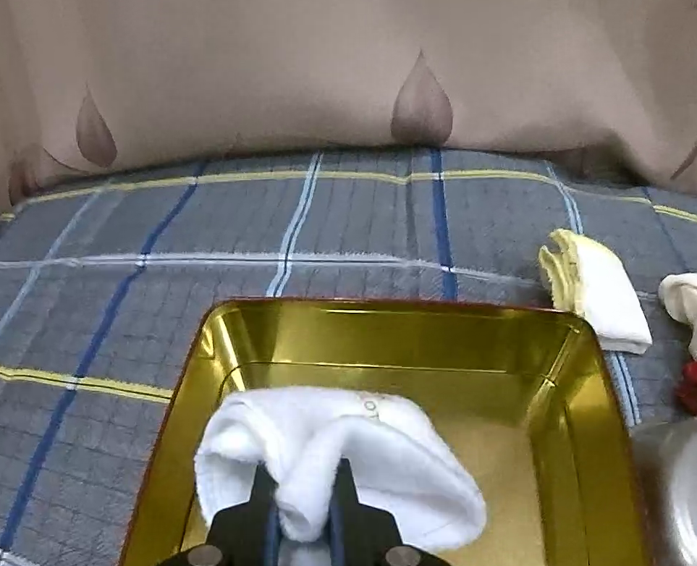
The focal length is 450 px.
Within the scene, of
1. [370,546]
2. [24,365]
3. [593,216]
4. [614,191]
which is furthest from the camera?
[614,191]

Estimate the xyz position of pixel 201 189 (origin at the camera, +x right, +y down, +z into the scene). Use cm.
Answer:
(-12.3, -8.3, 35.9)

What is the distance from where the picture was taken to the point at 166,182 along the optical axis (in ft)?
1.234

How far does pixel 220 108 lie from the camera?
13.42 inches

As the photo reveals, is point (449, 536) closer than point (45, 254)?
Yes

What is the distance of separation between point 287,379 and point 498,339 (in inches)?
4.07

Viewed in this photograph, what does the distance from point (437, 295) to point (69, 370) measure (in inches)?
8.84

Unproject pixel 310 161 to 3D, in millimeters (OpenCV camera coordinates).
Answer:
(-31, -107, 378)

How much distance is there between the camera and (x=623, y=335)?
21.8 centimetres

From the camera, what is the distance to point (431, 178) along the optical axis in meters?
0.350

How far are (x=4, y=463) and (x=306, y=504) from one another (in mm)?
200

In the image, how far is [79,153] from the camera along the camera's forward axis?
370 millimetres

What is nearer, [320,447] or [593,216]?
[320,447]

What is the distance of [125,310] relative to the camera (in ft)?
0.842

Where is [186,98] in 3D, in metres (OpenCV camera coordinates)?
(-0.129, -0.158, 0.331)

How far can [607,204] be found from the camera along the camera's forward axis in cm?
32.8

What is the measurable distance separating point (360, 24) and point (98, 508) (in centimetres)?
35.3

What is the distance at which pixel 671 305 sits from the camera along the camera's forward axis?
0.792 feet

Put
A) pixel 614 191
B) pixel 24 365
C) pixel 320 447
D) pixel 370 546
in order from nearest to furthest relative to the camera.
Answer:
pixel 370 546, pixel 320 447, pixel 24 365, pixel 614 191

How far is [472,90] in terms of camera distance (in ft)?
1.089

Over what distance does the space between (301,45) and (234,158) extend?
5.10 inches

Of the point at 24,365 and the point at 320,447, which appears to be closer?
the point at 320,447

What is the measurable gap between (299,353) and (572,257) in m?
0.164
